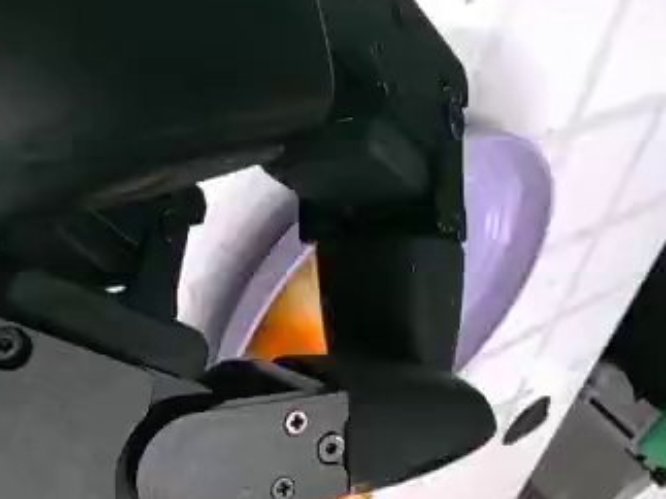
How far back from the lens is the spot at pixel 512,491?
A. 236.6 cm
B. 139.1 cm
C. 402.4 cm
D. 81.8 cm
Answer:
D
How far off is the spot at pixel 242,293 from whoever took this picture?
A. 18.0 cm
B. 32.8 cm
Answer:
B
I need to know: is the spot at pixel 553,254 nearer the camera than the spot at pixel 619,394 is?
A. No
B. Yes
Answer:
B
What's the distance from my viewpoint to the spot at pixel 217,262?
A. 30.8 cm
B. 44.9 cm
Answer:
A
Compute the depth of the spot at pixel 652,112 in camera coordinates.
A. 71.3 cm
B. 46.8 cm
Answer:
B
